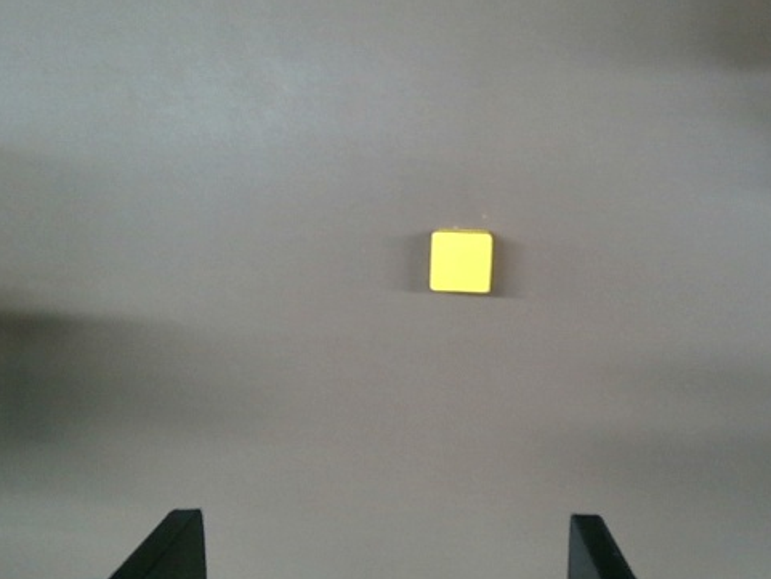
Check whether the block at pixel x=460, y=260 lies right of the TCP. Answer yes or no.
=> yes
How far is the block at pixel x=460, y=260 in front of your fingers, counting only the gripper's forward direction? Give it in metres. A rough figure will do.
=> 0.37 m
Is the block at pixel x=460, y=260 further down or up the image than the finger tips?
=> up
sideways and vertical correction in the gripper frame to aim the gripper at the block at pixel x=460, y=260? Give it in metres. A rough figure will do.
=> 0.04 m right; 0.05 m up
